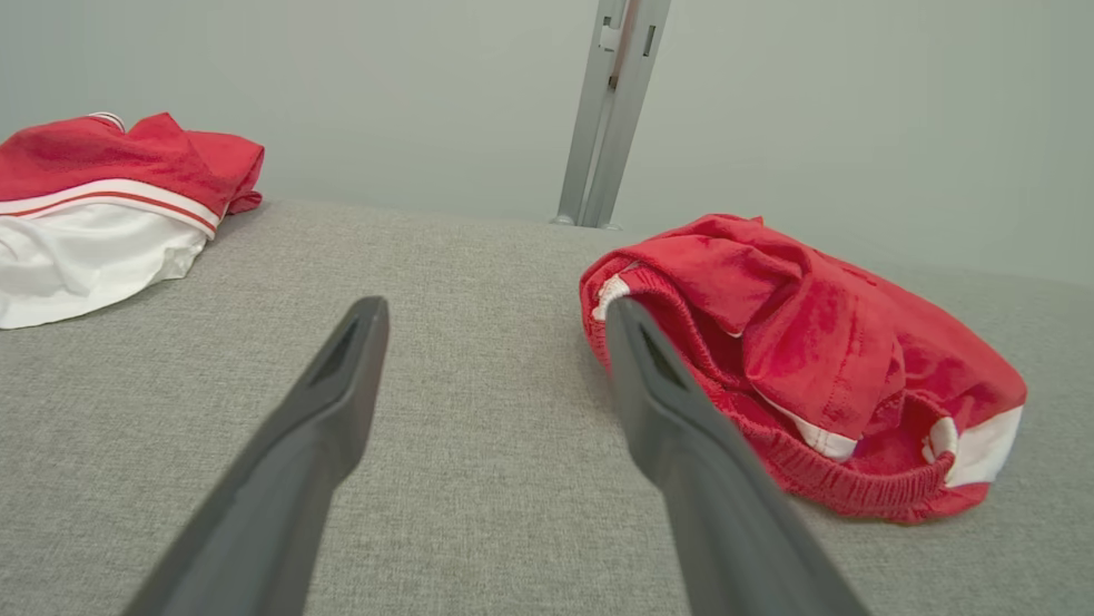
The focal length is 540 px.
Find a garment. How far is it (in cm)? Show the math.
Position in the image: (864, 389)
Edges: (598, 262), (998, 469)
Apparent size = √((998 − 598)² + (469 − 262)²) = 450 px
True size ≈ 21.1 cm
Distance = focal length × true size / apparent size = 540 × 21.1 / 450 = 25.3 cm
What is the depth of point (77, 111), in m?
0.690
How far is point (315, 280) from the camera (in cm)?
33.4
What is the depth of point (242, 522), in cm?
6.2
